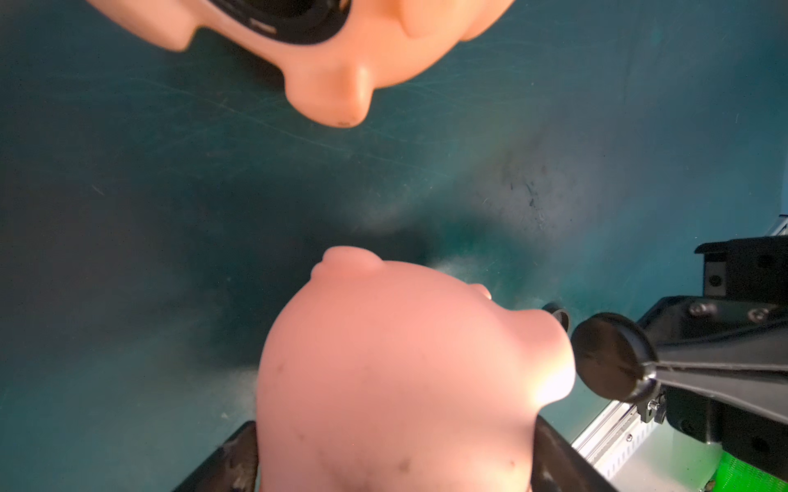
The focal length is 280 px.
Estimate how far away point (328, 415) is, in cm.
7.0
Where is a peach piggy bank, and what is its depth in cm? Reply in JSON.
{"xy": [408, 380], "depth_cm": 7.2}
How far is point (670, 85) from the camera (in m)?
0.227
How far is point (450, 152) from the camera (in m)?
0.154
